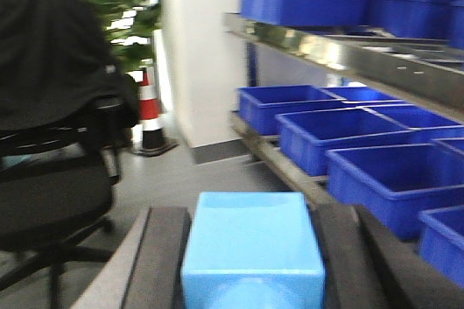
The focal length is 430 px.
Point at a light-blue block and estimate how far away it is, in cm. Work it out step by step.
Position in the image: (251, 260)
Edge pixels: (182, 267), (325, 267)
Size in pixels = 325 - 182 = 143 px
Physical size ≈ 2.8 cm
Depth = focal length * physical size / size in pixels = 430 * 2.8 / 143 = 8.4 cm
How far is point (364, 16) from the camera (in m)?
1.867
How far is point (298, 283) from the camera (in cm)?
8.5
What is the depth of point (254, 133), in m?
2.070
